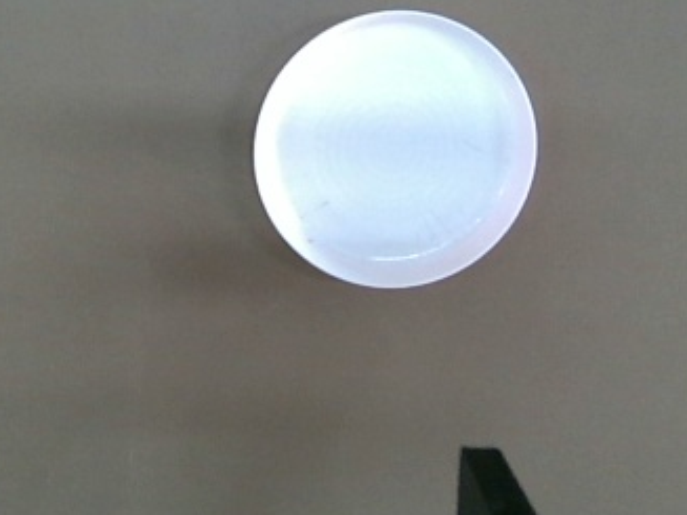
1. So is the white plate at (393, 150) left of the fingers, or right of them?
right
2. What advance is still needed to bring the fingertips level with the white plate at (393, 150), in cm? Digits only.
39
